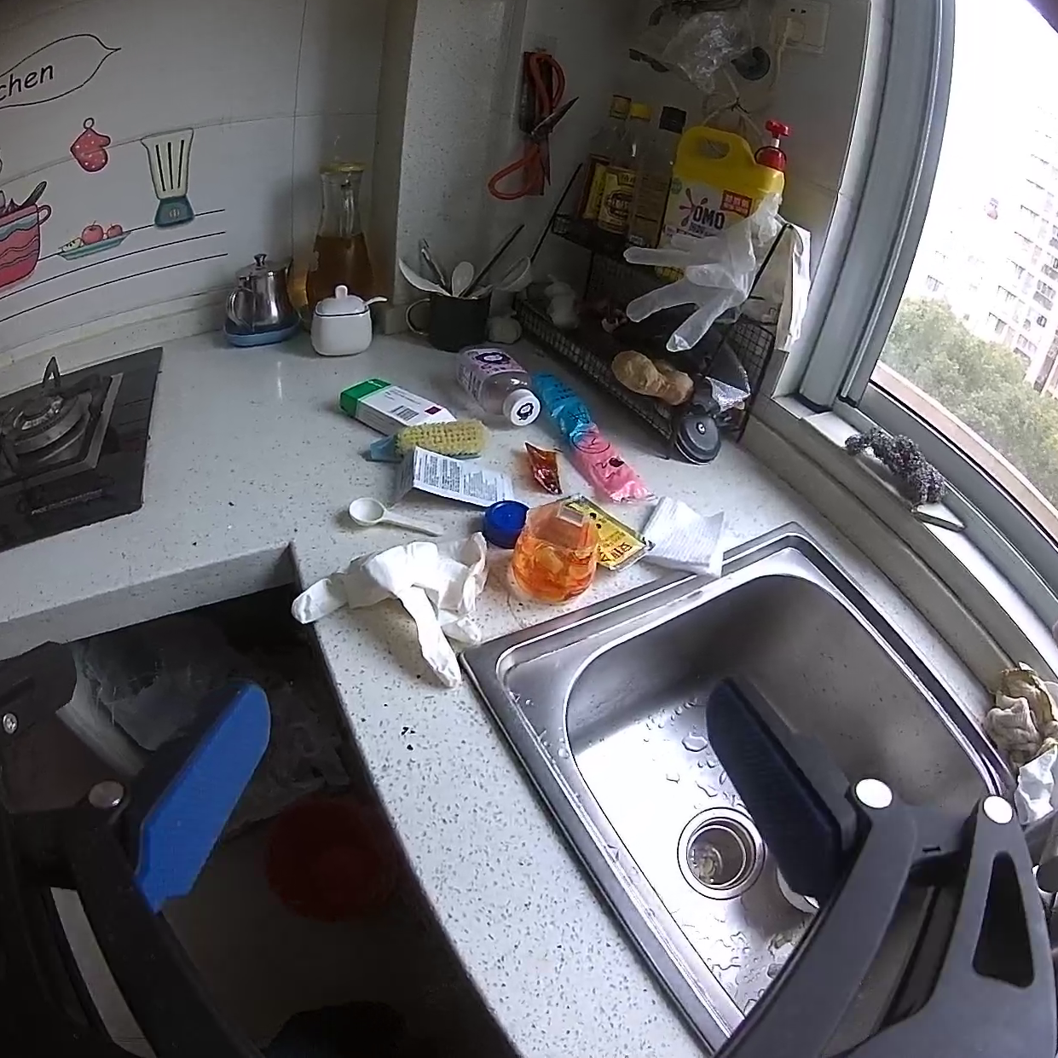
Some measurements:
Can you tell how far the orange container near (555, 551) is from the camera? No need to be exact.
About 37 cm from the camera.
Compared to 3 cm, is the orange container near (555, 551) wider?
Yes
